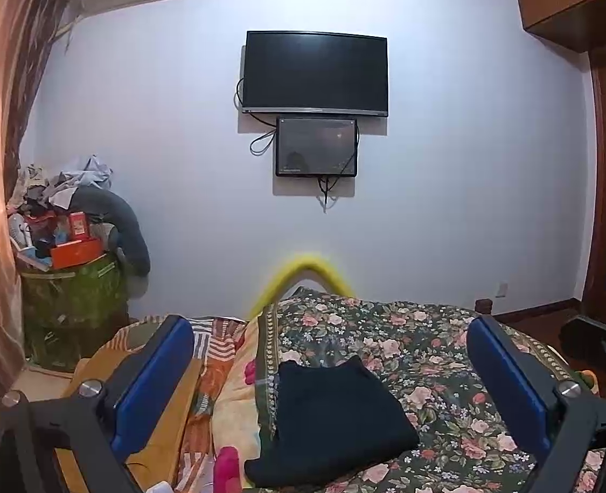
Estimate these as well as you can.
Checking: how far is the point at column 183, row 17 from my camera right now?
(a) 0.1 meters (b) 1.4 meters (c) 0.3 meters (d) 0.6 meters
b
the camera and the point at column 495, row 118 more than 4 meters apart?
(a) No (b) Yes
a
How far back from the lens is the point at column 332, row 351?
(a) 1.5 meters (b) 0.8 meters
b
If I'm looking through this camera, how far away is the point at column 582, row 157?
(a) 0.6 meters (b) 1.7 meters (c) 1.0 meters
b
